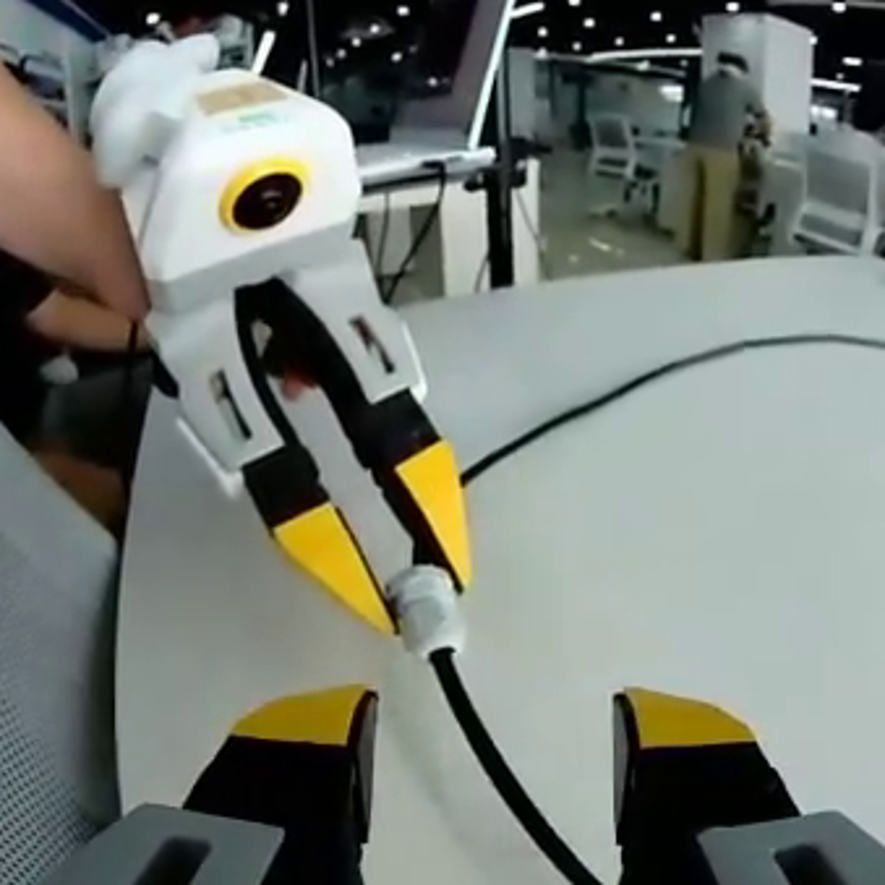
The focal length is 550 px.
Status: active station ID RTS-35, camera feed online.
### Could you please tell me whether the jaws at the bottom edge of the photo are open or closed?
They are open, with a wide gap between them.

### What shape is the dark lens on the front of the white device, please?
Round

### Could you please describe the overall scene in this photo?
A white hand-held gripper device with yellow-tipped jaws is at a pale fitting on a black cable, above a light-coloured table. Another pair of yellow and black jaws reaches in from the bottom edge. Behind them is a large workspace with desks, chairs and a person standing.

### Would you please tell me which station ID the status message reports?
The status message reports station ID RTS-35.

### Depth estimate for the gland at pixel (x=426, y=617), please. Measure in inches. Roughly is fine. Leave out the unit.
6

